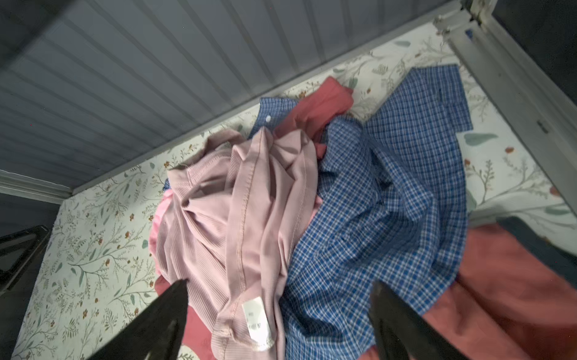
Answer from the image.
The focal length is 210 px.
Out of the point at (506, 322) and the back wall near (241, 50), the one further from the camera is the back wall near (241, 50).
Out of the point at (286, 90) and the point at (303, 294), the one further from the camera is the point at (286, 90).
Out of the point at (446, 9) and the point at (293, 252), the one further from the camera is the point at (446, 9).
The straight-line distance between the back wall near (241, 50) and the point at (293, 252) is 32.9 centimeters.
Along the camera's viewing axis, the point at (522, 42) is 27.8 centimeters out.
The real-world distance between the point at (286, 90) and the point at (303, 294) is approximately 34.3 centimeters.
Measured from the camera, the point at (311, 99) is 32.8 centimeters away.
